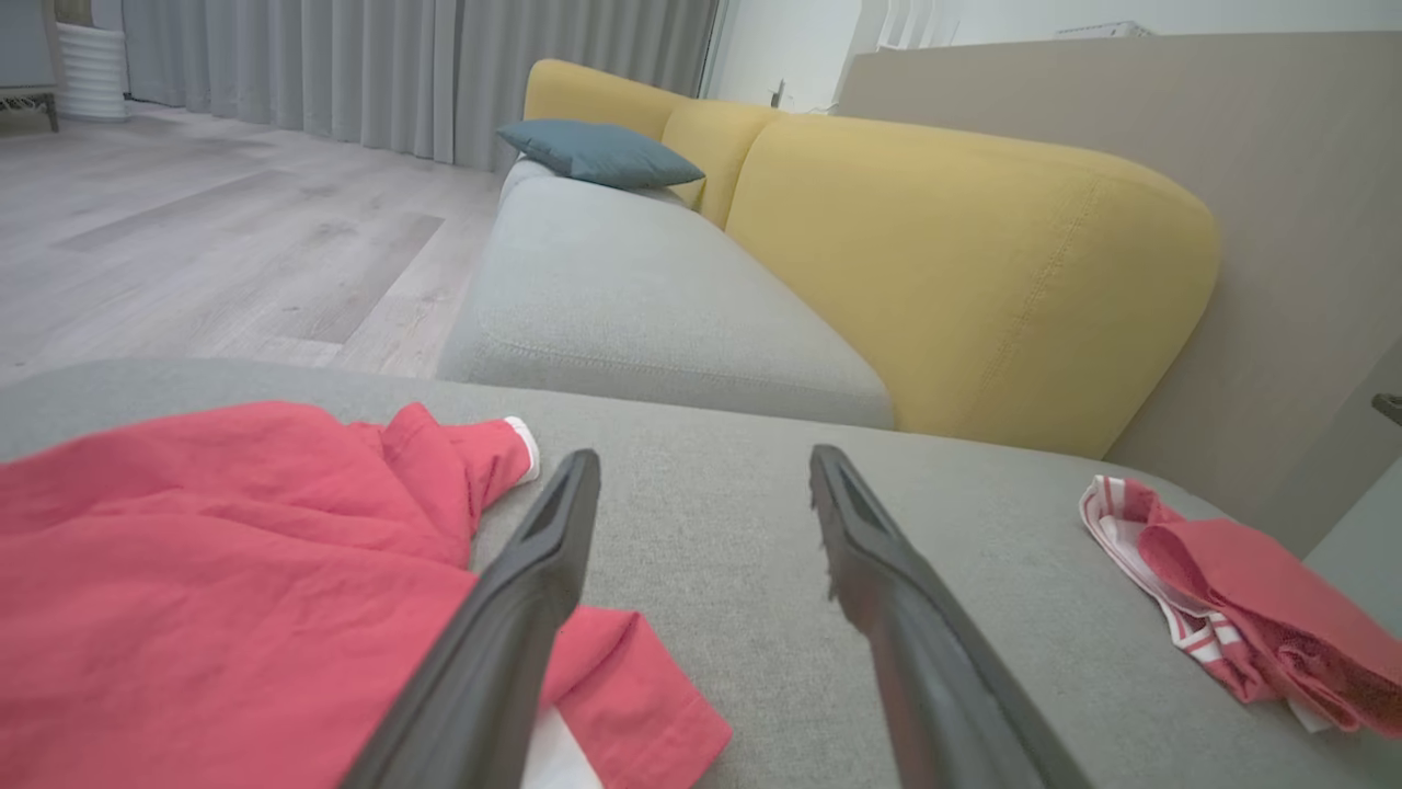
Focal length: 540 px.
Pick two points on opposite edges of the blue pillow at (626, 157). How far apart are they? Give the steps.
True size: about 64.8 cm
Endpoints: (498, 131), (703, 174)
Size in the image = sqrt((703 - 498)^2 + (174 - 131)^2) = 209 px
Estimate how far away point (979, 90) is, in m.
1.122
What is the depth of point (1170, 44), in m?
0.756
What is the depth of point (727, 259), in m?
1.035
